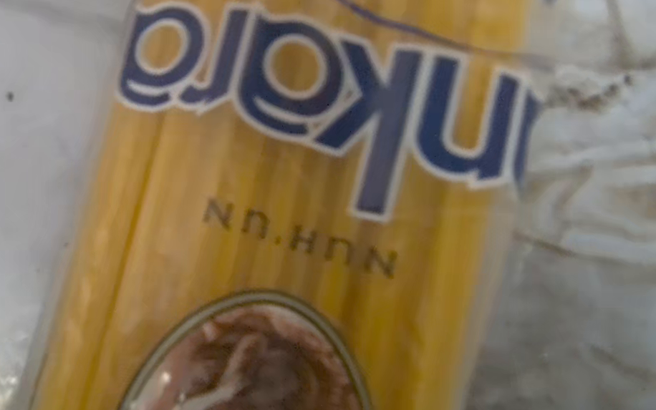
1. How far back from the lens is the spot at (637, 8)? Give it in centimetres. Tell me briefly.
13.5 cm or so.
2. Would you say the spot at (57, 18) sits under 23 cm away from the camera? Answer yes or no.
Yes.
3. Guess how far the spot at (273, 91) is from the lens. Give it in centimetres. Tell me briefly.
It's roughly 7.4 cm from the lens.
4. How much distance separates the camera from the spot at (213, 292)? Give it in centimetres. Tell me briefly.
Maybe 6.9 cm.
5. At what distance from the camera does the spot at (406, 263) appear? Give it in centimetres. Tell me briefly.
Depth: 7.8 cm.
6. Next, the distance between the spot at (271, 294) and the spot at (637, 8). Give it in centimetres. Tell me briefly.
The distance is about 11.1 cm.
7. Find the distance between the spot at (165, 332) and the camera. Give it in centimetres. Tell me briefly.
Somewhere near 6.7 cm.
